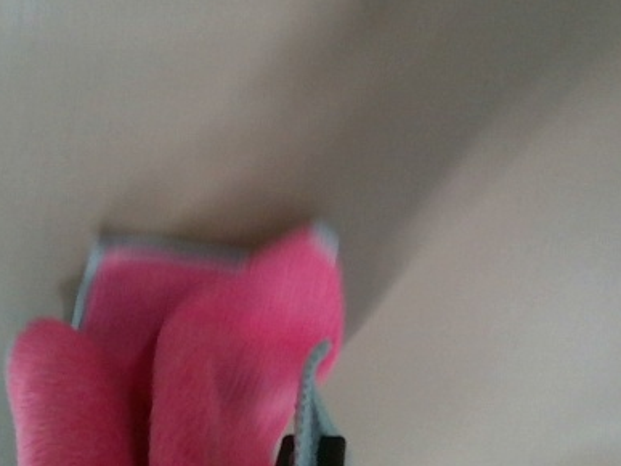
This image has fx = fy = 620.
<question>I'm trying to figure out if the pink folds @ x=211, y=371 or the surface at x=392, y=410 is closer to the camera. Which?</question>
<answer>The pink folds @ x=211, y=371</answer>
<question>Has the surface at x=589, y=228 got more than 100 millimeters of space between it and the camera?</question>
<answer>Yes</answer>
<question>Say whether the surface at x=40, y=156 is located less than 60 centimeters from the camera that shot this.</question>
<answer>Yes</answer>
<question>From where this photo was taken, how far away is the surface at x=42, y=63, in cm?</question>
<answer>Approximately 21.5 centimeters</answer>
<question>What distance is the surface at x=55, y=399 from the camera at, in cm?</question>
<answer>Approximately 18.4 centimeters</answer>
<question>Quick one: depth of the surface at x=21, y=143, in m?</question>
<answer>Approximately 0.229 meters</answer>
